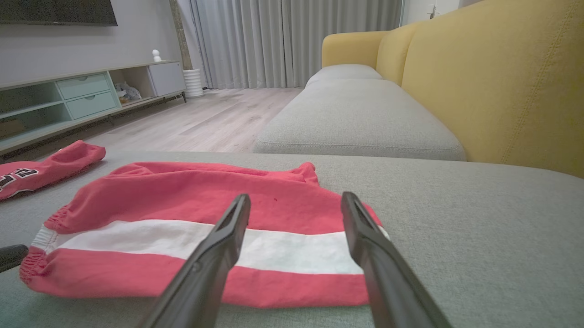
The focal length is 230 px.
**Estimate the true distance between the spot at (109, 12) and the spot at (262, 280). I need it in m.**
3.09m.

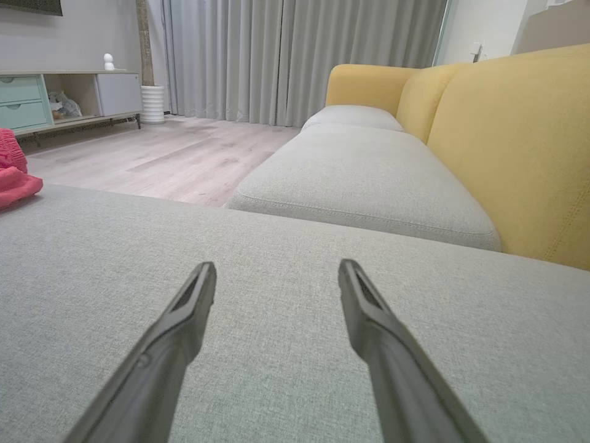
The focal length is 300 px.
**Estimate the true distance between the spot at (497, 188) and the spot at (142, 109). I need it in m.**
3.02m.

